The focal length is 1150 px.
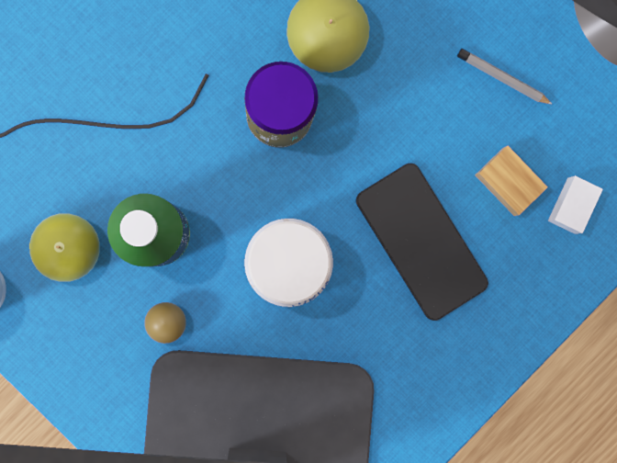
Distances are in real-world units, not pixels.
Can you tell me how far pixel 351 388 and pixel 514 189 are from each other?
0.831 ft

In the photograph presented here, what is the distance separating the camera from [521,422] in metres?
1.769

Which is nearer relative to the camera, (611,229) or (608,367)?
(611,229)

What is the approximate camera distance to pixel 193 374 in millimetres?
1124

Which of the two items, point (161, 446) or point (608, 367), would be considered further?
point (608, 367)

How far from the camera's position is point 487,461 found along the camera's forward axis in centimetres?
176.5

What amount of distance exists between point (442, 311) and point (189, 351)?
0.827ft

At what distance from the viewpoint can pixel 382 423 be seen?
3.739 feet

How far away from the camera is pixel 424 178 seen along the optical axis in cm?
114.0

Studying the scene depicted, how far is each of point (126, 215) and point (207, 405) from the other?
24.9cm

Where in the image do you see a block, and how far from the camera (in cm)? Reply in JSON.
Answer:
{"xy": [575, 205], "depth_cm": 112.5}

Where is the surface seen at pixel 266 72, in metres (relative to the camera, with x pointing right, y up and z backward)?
(-0.037, 0.142, -1.022)

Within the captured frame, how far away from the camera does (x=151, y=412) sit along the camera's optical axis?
44.13 inches

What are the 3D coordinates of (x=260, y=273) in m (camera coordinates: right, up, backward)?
(-0.043, -0.038, -1.032)

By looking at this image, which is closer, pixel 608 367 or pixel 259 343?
pixel 259 343

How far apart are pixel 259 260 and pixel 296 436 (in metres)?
0.201

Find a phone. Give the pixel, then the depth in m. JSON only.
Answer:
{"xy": [421, 242], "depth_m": 1.138}

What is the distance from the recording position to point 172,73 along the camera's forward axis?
3.742 feet

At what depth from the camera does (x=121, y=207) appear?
1.007 meters
